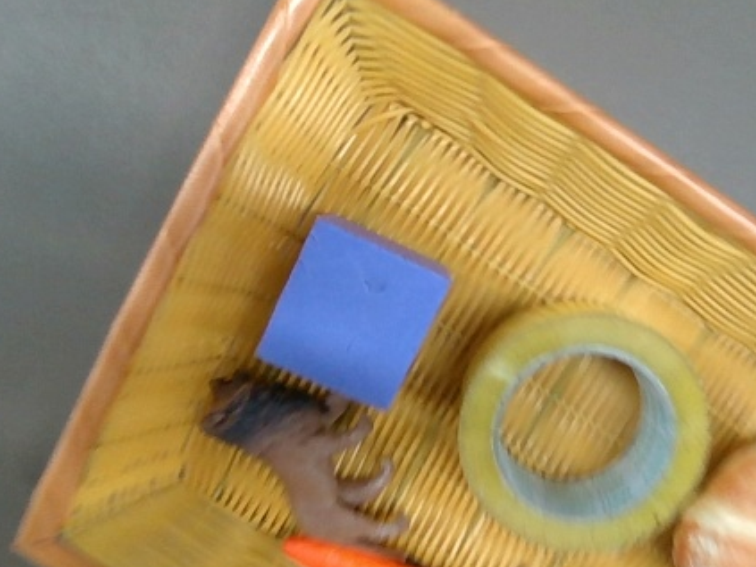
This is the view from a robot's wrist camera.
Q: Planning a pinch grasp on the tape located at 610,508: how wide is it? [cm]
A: 11.0 centimeters
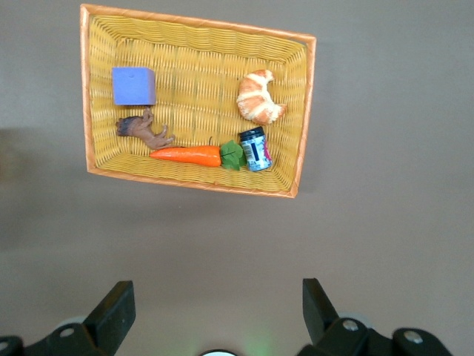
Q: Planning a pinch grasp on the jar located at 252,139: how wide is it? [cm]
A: 4.2 centimeters
